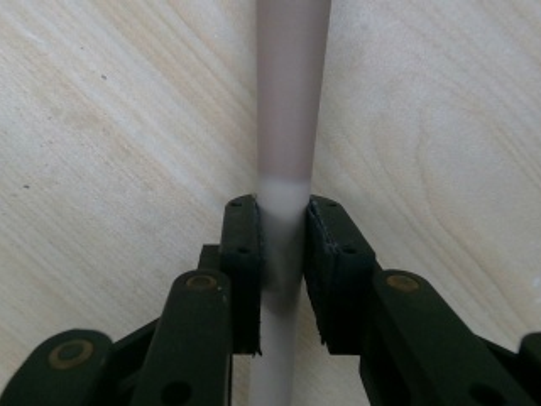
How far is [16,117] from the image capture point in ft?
0.354

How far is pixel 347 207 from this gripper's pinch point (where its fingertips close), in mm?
23

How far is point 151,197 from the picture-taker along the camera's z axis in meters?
0.114

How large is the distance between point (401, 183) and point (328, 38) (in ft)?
0.160

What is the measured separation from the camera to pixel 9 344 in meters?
0.121

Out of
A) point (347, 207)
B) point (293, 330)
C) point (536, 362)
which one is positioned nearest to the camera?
point (536, 362)

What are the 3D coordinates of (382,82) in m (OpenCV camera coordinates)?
(0.033, -0.036, 0.110)

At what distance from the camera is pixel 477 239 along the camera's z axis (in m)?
0.120

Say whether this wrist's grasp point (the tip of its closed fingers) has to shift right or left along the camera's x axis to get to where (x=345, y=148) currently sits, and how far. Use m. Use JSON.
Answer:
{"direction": "right", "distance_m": 0.021}

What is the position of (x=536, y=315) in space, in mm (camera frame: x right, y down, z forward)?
(87, 37, 126)

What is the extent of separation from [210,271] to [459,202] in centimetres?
8.4

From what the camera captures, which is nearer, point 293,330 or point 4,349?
point 293,330

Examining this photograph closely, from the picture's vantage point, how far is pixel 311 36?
7.8cm

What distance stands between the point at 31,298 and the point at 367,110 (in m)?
0.125

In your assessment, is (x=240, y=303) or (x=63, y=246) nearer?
(x=240, y=303)

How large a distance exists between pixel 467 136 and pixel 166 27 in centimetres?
9.5

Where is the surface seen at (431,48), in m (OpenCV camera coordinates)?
(0.047, -0.045, 0.109)

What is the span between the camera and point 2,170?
110mm

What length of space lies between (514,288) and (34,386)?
0.135 m

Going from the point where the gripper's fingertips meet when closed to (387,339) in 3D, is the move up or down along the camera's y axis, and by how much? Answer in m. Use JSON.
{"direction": "down", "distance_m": 0.017}

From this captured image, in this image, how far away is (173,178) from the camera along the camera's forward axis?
0.113m

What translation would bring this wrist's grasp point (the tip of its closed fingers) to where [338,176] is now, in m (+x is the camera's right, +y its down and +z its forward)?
(0.019, -0.015, 0.002)

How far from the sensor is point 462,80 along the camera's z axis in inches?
4.37

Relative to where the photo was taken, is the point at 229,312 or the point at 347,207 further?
the point at 347,207

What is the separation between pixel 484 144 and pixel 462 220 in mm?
24

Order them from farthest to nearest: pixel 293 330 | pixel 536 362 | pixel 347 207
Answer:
pixel 347 207
pixel 293 330
pixel 536 362

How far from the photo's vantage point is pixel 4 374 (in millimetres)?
123
